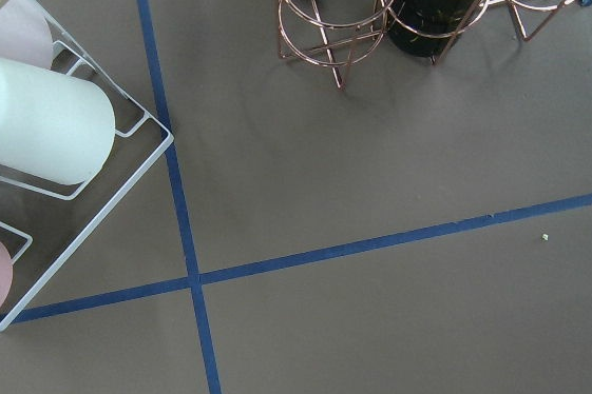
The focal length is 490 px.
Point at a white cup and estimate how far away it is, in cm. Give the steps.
Position in the image: (43, 123)
Endpoints: (16, 168), (44, 69)
Apparent size = √((44 − 16)² + (168 − 69)²) = 103 px
Physical size ≈ 6.4 cm
Depth = focal length × physical size ÷ apparent size = 490 × 6.4 ÷ 103 = 30.4 cm
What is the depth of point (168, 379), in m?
0.417
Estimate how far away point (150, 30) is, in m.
0.443
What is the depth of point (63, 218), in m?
0.425
